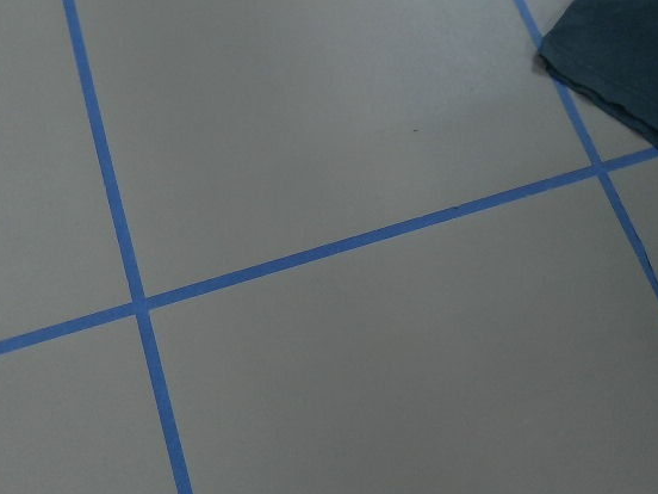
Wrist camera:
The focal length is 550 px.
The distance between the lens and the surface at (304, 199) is 45.9 cm.
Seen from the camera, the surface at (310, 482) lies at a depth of 40.1 cm.
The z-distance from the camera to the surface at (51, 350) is 41.4 cm.
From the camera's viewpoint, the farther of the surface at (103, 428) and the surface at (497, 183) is the surface at (497, 183).
